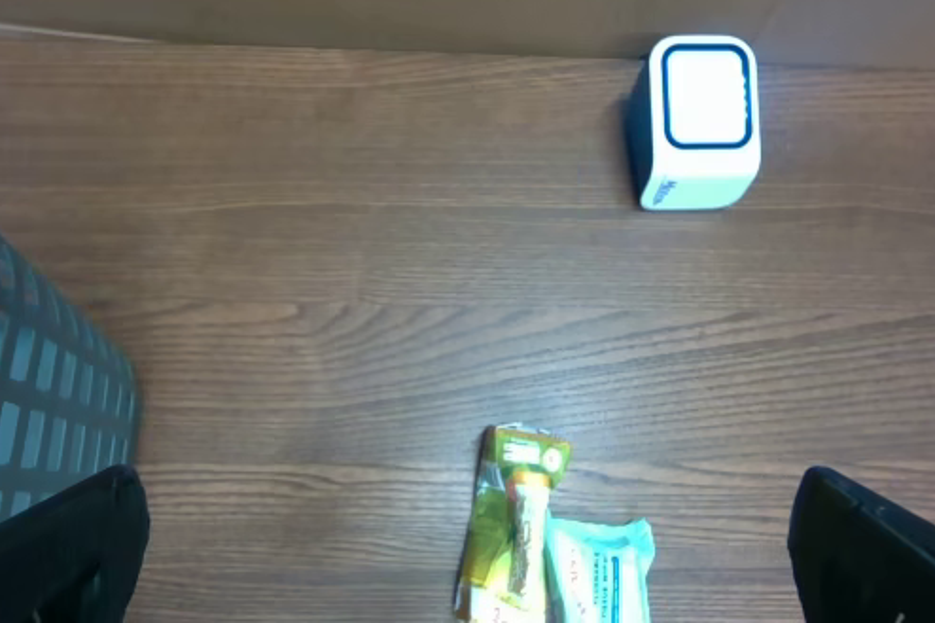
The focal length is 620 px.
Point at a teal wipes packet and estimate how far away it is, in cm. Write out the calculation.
Location: (597, 555)
Opposite edges: (547, 569), (646, 569)
Size in the image = 646 - 547 = 99 px
Real size ≈ 6.7 cm
Distance from the camera = focal length × real size / size in the image = 620 × 6.7 / 99 = 42.0 cm
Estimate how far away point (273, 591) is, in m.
0.416
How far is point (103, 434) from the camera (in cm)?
37.6
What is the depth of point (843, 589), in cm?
7.2
